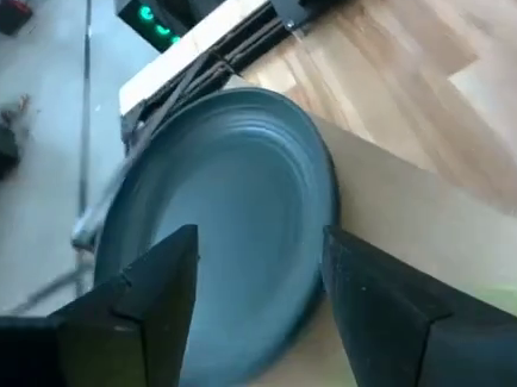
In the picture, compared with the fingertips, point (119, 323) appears lower.
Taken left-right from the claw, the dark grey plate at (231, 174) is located 1.0 centimetres left.
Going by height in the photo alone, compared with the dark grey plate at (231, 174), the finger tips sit lower.
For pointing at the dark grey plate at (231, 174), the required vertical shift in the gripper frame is down.
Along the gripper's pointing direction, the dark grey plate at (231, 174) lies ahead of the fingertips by 14.4 centimetres.
